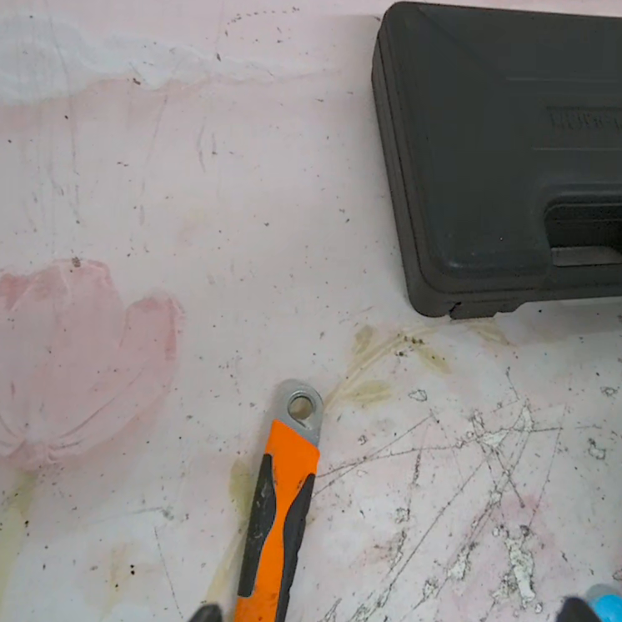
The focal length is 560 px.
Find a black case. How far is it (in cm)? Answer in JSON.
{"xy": [573, 182], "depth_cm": 32.4}
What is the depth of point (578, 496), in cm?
32.2
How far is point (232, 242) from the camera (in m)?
0.34
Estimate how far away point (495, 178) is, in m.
0.32
